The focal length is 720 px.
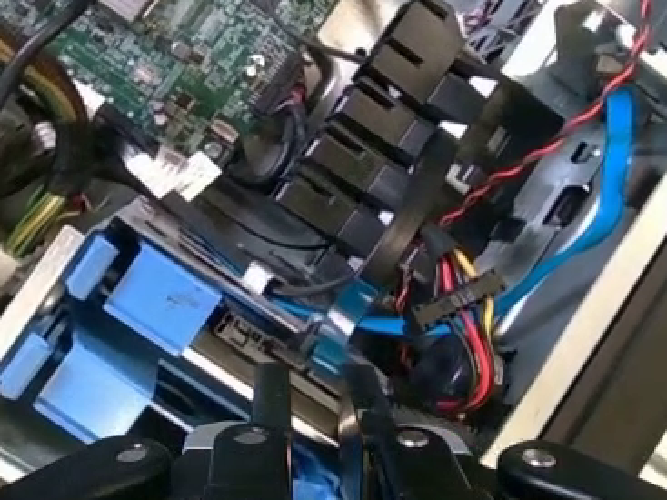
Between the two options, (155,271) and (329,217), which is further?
(329,217)

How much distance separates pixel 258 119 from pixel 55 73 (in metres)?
0.111

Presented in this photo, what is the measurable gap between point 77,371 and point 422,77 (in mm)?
163

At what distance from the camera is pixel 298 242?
0.347 meters

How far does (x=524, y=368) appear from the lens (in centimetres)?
21.6

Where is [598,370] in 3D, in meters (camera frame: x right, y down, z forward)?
(0.074, 0.033, 0.212)

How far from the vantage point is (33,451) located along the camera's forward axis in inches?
7.82

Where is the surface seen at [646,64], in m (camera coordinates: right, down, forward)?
(0.092, -0.055, 0.216)

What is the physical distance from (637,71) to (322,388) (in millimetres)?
136

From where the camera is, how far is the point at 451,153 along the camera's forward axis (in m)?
0.205

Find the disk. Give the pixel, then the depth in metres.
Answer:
(311,499), 0.228 metres

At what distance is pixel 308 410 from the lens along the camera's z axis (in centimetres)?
21.3

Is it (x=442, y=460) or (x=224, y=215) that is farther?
(x=224, y=215)

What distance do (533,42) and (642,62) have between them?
0.212 feet

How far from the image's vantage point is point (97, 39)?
31.3 centimetres

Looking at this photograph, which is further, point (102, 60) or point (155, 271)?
point (102, 60)

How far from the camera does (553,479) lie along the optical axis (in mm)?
105

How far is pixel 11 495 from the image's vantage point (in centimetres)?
9.0
